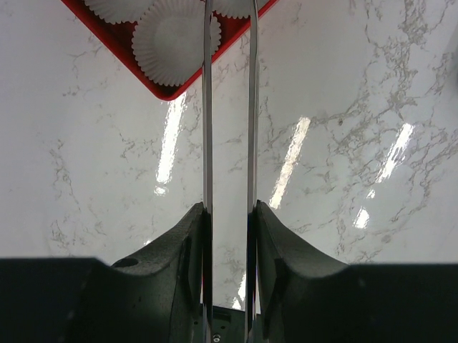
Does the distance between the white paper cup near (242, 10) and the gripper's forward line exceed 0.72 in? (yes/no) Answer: Yes.
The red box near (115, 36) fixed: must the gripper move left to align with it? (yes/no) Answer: Yes.
